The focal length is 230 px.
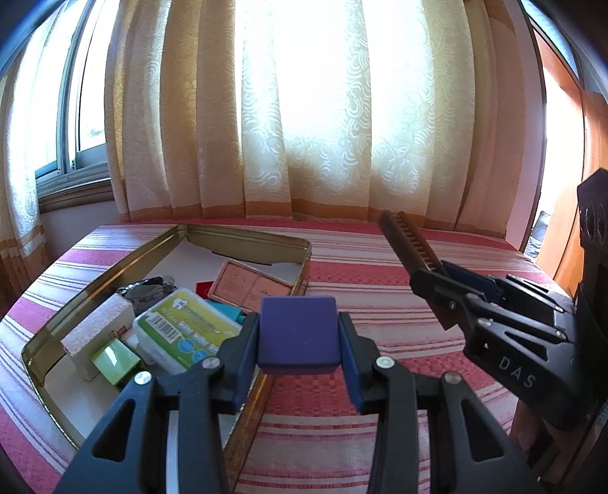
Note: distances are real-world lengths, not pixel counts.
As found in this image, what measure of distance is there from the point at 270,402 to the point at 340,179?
15.67 inches

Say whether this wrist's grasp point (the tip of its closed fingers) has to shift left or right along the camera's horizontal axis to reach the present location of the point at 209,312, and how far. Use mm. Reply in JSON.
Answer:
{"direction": "left", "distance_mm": 56}

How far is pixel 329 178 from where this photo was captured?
0.434 m

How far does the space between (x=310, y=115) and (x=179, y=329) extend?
0.421m

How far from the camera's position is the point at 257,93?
1.041ft

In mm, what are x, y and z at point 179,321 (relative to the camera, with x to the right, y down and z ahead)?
(-71, 37, 125)

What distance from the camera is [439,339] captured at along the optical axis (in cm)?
20.7

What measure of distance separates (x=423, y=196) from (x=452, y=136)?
0.553 feet

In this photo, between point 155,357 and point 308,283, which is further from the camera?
point 308,283

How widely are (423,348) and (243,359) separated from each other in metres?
0.197

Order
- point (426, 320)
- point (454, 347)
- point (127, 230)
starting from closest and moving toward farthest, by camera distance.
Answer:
point (454, 347)
point (426, 320)
point (127, 230)

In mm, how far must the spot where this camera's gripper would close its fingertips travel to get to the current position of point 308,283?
159

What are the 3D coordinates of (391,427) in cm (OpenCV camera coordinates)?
(2.5, 4.5, 4.7)

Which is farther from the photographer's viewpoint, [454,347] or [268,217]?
[268,217]

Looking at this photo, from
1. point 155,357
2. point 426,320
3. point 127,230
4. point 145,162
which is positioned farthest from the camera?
point 127,230

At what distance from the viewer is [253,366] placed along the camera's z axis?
9.1 cm

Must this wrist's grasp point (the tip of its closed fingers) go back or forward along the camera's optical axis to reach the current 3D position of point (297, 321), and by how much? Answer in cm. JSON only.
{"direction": "back", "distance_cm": 2.1}

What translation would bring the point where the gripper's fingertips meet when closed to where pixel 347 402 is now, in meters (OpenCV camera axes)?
(0.039, 0.075, 0.021)

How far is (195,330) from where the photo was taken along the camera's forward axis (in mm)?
125

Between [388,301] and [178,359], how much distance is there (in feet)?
0.778

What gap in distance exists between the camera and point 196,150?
0.379 meters

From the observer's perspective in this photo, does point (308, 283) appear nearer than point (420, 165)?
Yes

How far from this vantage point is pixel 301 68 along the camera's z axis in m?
0.326

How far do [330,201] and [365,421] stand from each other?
1.324 feet

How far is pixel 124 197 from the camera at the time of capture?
0.415 metres

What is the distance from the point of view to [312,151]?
42.0 centimetres

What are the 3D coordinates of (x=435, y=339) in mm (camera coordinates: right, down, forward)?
(149, 85, 207)
